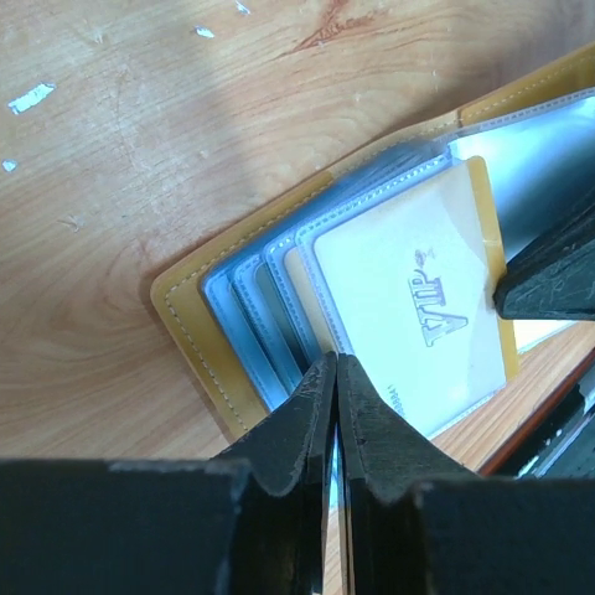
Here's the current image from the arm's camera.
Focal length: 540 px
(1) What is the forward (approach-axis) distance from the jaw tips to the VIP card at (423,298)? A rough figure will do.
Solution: 2 centimeters
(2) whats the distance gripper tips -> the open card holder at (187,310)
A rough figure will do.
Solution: 4 centimeters
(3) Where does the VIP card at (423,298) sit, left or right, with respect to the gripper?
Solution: Right
